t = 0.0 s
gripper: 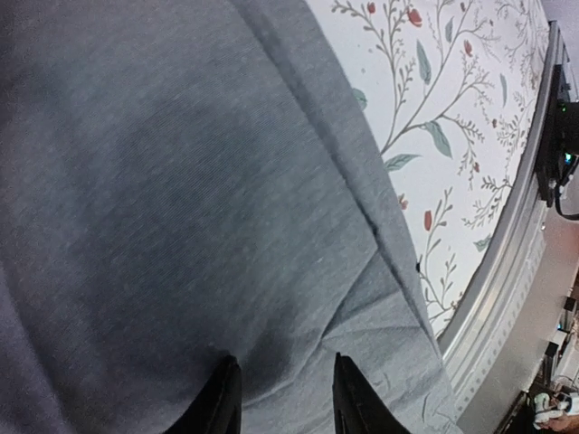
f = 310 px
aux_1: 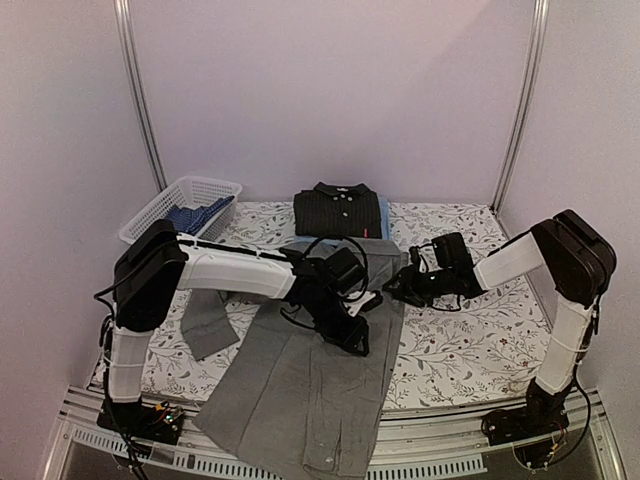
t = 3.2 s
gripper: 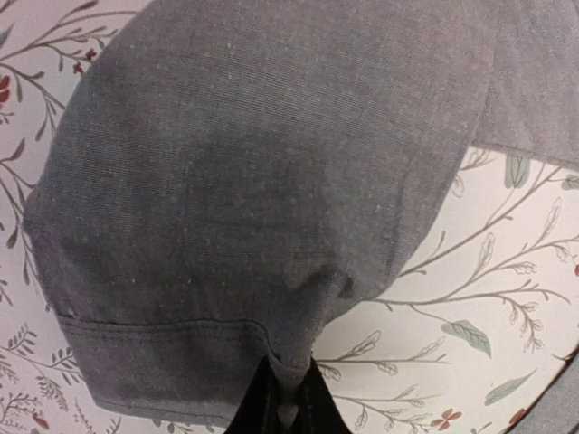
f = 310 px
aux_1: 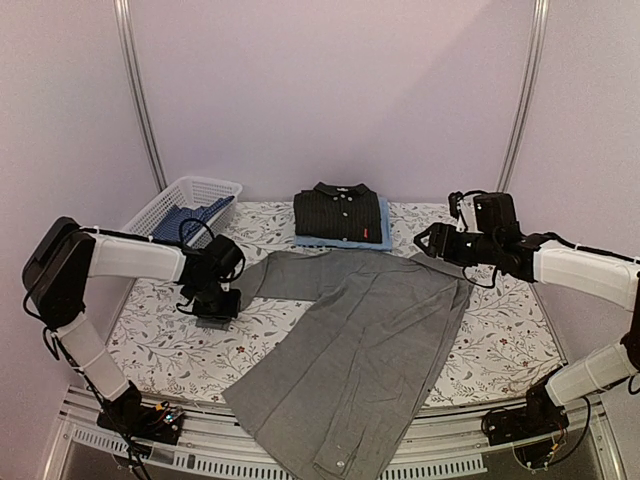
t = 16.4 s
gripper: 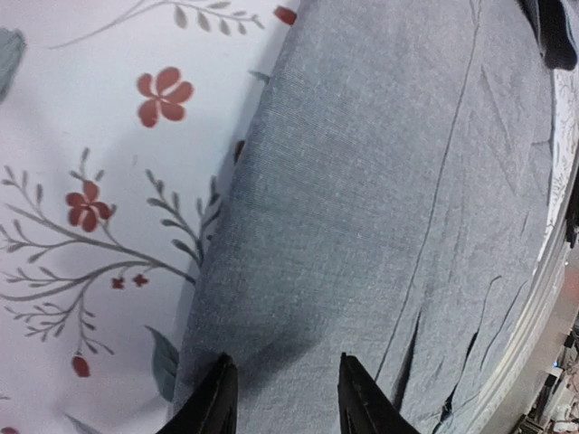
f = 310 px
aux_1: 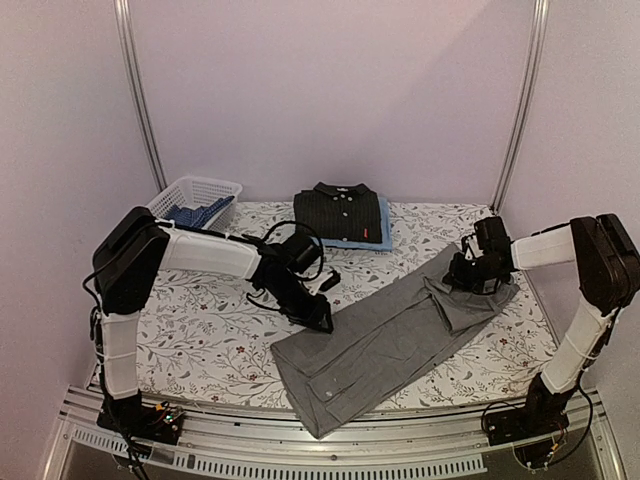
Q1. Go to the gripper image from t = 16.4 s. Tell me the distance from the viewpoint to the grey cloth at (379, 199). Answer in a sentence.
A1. The distance from the camera to the grey cloth at (379, 199) comes out to 4.4 in.

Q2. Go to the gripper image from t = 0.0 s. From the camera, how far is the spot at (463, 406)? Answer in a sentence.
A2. The scene depth at the spot at (463, 406) is 9.1 in.

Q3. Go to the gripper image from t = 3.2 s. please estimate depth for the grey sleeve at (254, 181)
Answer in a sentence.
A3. The distance from the camera to the grey sleeve at (254, 181) comes out to 3.2 in.

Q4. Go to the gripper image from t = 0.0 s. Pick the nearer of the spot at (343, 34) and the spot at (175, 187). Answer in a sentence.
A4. In the depth comparison of the spot at (343, 34) and the spot at (175, 187), the closer one is the spot at (175, 187).

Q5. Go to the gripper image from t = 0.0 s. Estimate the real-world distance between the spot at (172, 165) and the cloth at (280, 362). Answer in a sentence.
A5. The 3D distance between the spot at (172, 165) and the cloth at (280, 362) comes to 3.0 in.

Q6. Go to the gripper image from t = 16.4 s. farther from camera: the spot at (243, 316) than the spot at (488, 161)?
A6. no

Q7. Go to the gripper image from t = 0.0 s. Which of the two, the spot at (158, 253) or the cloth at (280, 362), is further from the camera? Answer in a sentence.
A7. Of the pair the spot at (158, 253) and the cloth at (280, 362), the one farther out is the cloth at (280, 362).

